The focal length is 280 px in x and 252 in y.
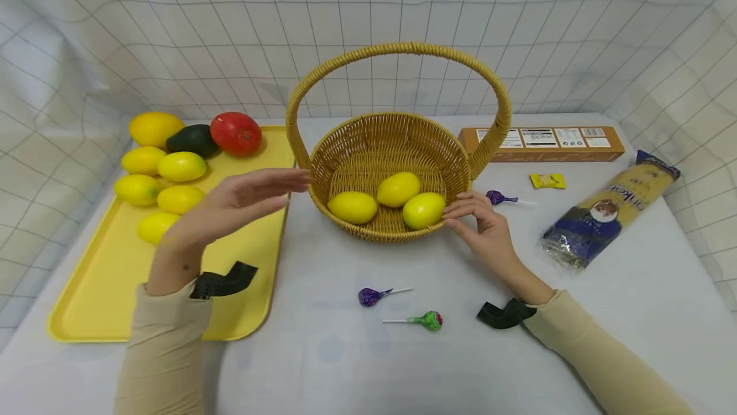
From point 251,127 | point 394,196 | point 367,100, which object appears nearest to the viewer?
point 394,196

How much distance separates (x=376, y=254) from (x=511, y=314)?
0.205 metres

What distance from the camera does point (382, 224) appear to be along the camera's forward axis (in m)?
0.444

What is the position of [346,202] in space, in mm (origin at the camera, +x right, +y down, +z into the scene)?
(-50, -9, 403)

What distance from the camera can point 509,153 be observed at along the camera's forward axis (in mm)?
502

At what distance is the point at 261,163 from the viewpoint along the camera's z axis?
0.529 m

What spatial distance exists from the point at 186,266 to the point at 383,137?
0.373 meters

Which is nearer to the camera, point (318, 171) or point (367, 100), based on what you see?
point (318, 171)

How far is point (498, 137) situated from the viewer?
32.9 centimetres

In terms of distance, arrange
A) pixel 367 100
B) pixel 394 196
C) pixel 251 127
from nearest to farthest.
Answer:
pixel 394 196
pixel 251 127
pixel 367 100

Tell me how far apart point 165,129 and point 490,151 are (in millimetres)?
551

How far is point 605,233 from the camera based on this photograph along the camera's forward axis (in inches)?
16.29

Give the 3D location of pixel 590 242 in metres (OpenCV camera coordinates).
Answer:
(0.310, 0.057, 0.405)

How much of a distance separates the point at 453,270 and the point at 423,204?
0.396 ft

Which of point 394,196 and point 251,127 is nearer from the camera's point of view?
point 394,196

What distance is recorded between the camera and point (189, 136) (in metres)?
0.500

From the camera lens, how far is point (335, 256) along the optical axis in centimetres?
43.2

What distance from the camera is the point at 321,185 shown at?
1.561 ft

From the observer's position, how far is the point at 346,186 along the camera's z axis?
0.488m

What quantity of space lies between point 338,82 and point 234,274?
40.4 centimetres

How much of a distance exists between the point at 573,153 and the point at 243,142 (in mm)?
593

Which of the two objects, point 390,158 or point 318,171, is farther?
point 390,158

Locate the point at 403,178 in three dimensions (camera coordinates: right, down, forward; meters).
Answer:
(0.038, -0.052, 0.444)
